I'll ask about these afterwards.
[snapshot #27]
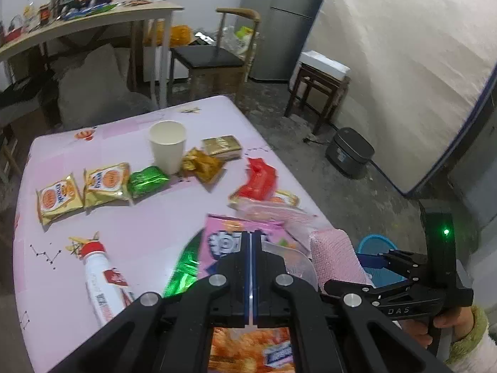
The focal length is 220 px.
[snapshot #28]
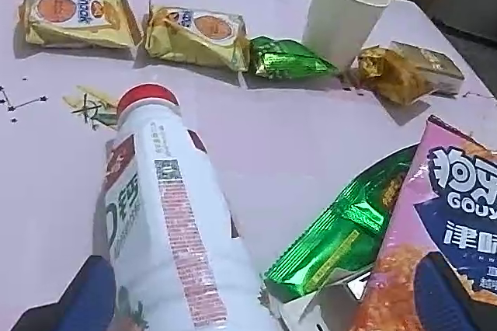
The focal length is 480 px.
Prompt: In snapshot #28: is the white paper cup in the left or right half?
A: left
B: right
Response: B

